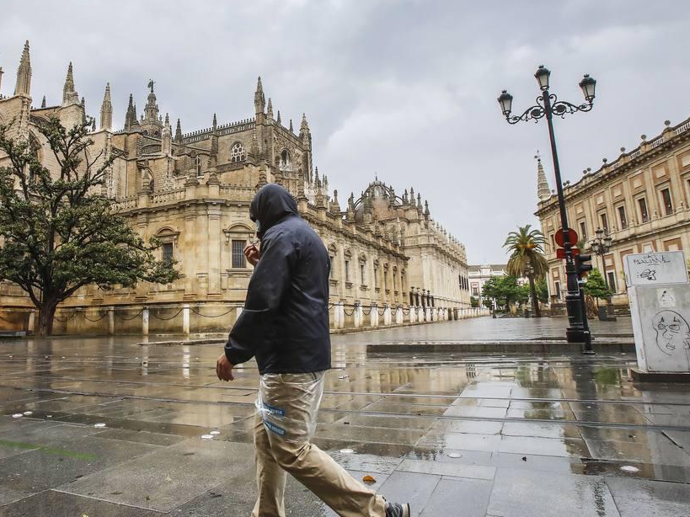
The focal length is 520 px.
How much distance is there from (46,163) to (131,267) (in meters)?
17.7

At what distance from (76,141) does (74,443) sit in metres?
20.8

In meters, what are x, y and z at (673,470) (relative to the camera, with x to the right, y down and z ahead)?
(1.90, 1.24, 3.51)

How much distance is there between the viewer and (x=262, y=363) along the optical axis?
90.0 inches

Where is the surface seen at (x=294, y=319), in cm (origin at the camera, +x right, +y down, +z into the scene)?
(-24, 27, 234)

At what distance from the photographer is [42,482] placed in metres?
3.07

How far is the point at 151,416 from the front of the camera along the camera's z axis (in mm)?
5164

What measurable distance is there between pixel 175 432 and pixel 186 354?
32.5 ft

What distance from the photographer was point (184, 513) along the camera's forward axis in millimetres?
2690

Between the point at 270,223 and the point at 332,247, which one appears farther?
the point at 332,247

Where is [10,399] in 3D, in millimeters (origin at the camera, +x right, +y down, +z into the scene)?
(-4185, 1771, 6036)

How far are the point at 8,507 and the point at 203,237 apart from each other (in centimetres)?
2500

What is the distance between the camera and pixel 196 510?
273cm

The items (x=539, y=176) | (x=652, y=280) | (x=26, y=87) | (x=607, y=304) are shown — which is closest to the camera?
(x=652, y=280)

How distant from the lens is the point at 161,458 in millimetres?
3657

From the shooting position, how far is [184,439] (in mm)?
4208

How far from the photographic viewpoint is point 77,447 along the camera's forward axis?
3.87 m

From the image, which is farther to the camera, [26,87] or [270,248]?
[26,87]

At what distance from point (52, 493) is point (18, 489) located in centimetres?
25

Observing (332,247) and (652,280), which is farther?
(332,247)

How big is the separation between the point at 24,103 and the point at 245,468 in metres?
34.8

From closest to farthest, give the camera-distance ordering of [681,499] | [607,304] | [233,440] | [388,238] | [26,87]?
[681,499], [233,440], [26,87], [607,304], [388,238]

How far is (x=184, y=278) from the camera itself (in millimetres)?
26463
